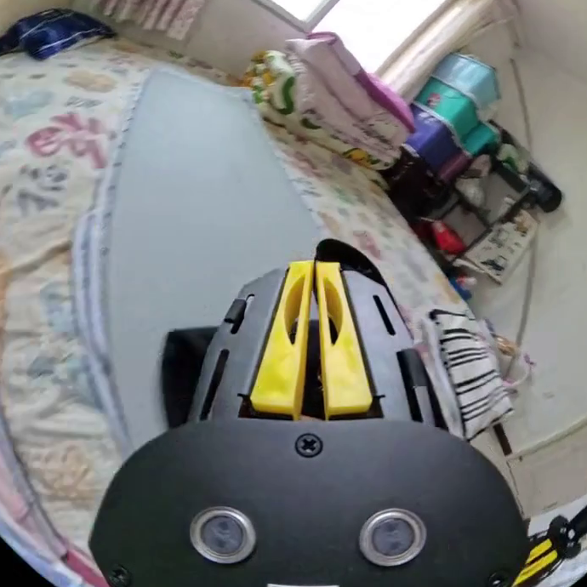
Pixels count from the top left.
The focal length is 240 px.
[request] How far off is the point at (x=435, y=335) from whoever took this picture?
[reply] 66.1 centimeters.
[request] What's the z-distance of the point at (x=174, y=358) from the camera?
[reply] 26.8 centimeters.
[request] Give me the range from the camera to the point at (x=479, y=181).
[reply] 159.6 centimeters.
